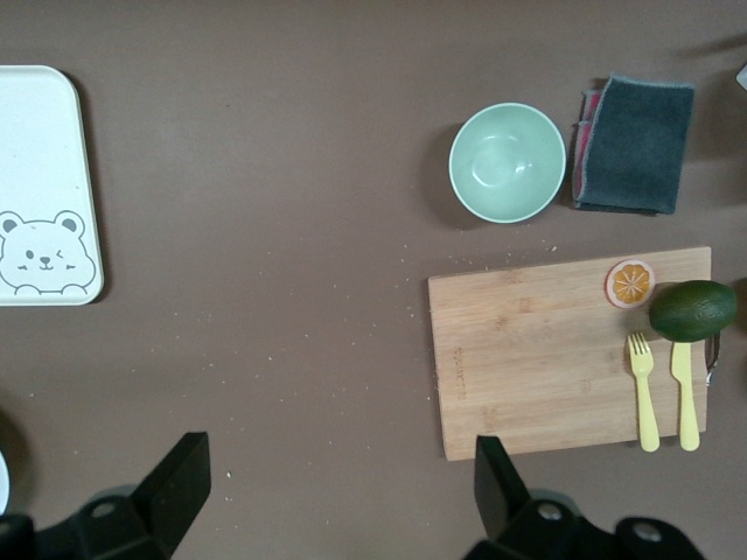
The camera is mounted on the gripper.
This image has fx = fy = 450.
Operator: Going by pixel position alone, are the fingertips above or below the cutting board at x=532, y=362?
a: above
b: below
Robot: b
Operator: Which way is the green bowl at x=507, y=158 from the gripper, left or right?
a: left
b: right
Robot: b
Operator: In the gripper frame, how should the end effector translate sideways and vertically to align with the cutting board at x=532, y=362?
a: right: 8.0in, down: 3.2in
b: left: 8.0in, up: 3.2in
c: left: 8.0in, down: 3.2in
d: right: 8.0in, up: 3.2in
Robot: a
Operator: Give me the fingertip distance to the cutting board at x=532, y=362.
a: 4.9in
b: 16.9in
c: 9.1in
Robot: b
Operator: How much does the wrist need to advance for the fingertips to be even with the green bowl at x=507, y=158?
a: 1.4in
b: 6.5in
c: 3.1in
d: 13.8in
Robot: d
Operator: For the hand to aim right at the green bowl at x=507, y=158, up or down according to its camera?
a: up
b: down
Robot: a
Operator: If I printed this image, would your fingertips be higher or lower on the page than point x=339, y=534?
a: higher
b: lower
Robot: a
